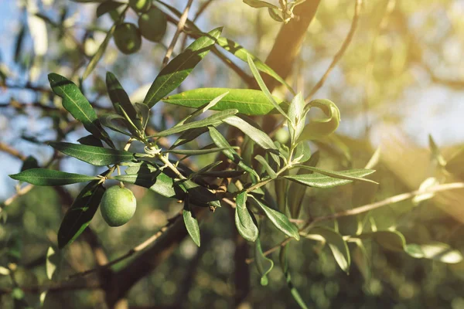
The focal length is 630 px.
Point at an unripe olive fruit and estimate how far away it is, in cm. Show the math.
Pixel: (117, 205)
Edges: (113, 225), (121, 188)
Size in the image = sqrt((121 - 113)**2 + (225 - 188)**2) = 38 px
Real size ~ 2.0 cm
Distance = focal length * real size / size in the image = 630 * 2.0 / 38 = 33.2 cm
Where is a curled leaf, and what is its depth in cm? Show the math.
Pixel: (321, 123)
Edges: (308, 140), (333, 103)
Size in the image = sqrt((333 - 308)**2 + (140 - 103)**2) = 45 px
Real size ~ 2.5 cm
Distance = focal length * real size / size in the image = 630 * 2.5 / 45 = 35.0 cm
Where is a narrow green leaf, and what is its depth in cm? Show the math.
Pixel: (227, 102)
Edges: (162, 99), (284, 103)
Size in the image = sqrt((284 - 162)**2 + (103 - 99)**2) = 122 px
Real size ~ 6.6 cm
Distance = focal length * real size / size in the image = 630 * 6.6 / 122 = 34.1 cm
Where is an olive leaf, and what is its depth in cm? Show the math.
Pixel: (50, 177)
Edges: (9, 175), (97, 178)
Size in the image = sqrt((97 - 9)**2 + (178 - 175)**2) = 88 px
Real size ~ 4.3 cm
Distance = focal length * real size / size in the image = 630 * 4.3 / 88 = 30.8 cm
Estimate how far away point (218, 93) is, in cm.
34.1
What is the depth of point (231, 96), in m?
0.343
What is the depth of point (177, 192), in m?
0.329
